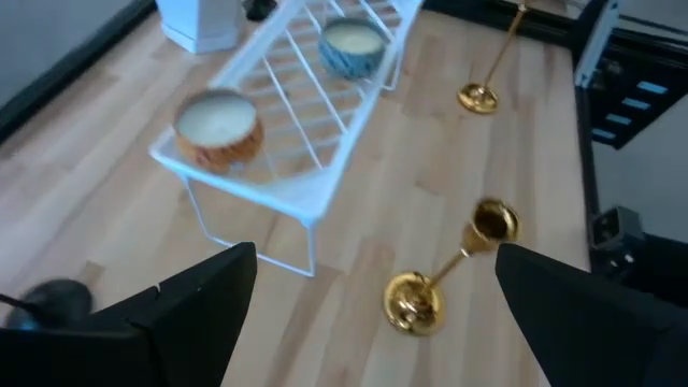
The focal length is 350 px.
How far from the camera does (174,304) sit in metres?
0.067

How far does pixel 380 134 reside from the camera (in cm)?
54.5

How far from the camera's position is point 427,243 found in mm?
463

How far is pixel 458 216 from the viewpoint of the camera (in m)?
0.498

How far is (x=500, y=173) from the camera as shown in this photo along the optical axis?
0.563 meters

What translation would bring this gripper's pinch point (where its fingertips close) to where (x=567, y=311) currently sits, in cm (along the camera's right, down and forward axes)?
(4.0, 0.7, -3.2)

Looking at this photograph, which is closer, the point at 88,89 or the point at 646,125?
the point at 88,89

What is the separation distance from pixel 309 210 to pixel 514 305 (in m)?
0.192

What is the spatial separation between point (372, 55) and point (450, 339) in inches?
12.71

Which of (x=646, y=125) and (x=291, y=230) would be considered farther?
(x=646, y=125)

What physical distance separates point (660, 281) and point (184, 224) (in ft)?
2.052

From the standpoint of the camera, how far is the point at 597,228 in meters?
0.492

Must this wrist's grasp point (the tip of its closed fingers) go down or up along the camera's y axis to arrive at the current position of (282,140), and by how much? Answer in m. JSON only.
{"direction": "up", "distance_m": 0.100}

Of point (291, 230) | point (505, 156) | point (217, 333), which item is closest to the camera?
point (217, 333)

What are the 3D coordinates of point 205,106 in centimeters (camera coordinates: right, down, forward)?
(-11.3, -7.2, 27.7)

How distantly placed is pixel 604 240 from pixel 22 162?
28.80 inches

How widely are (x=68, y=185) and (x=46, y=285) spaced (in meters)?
0.118

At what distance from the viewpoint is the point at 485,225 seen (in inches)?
10.12

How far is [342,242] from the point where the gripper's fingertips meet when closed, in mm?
327

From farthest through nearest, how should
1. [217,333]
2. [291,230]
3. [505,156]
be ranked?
[505,156]
[291,230]
[217,333]

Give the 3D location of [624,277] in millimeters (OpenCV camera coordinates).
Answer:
(367, 107, 456)

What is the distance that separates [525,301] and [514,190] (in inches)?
20.06

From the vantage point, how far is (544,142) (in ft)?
2.080

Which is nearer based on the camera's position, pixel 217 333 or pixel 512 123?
pixel 217 333

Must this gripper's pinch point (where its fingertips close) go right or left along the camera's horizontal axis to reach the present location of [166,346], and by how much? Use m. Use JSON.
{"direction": "left", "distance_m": 0.043}

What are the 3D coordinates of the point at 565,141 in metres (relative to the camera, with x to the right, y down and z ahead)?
(0.413, -0.105, 0.652)

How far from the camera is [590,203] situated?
54.3cm
